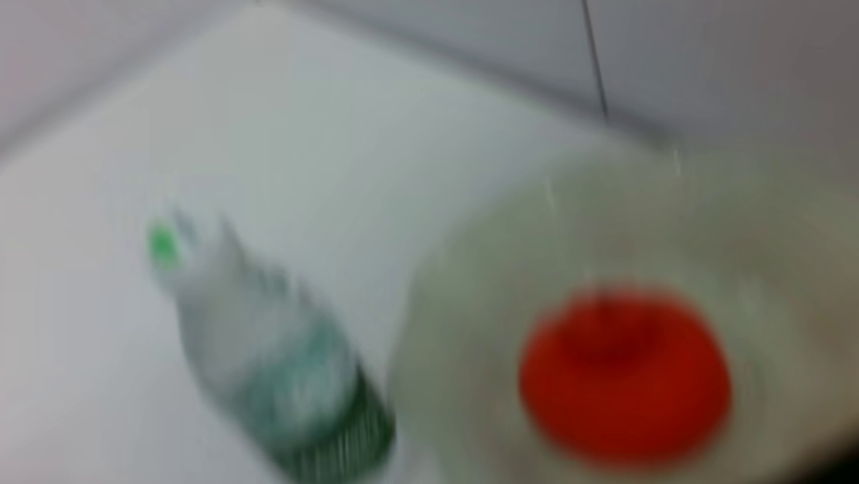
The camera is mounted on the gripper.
Which is farther out, the plate or the orange?
1: the orange
2: the plate
2: the plate
Is the orange more than 10 cm wide, edge to edge?
1: Yes
2: No
2: No
